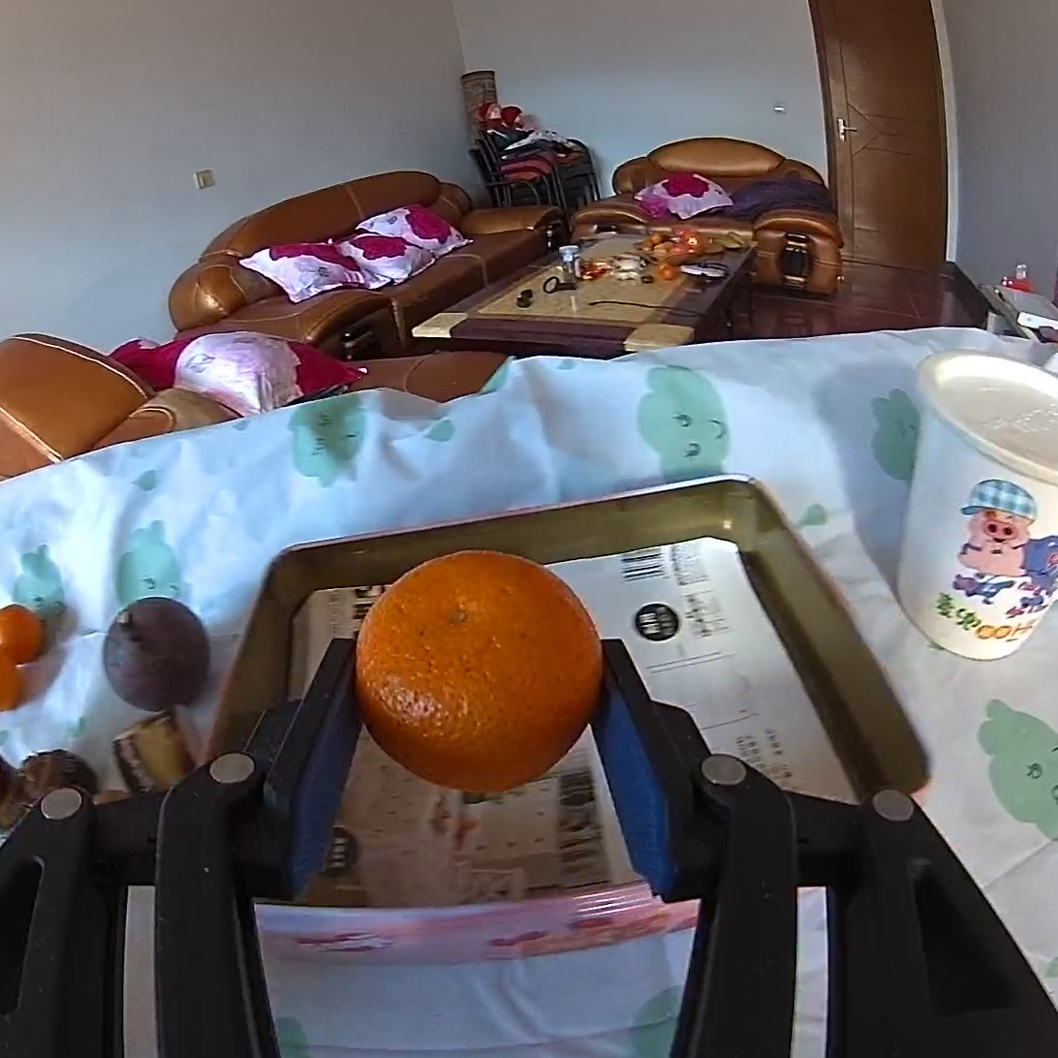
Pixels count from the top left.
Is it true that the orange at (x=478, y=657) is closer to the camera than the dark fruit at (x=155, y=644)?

Yes.

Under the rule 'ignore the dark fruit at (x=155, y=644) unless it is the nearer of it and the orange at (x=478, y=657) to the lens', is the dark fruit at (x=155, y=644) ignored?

Yes.

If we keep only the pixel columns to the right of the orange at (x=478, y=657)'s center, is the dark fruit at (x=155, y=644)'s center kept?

No.

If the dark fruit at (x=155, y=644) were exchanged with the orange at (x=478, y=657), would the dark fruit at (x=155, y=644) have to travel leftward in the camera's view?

No.

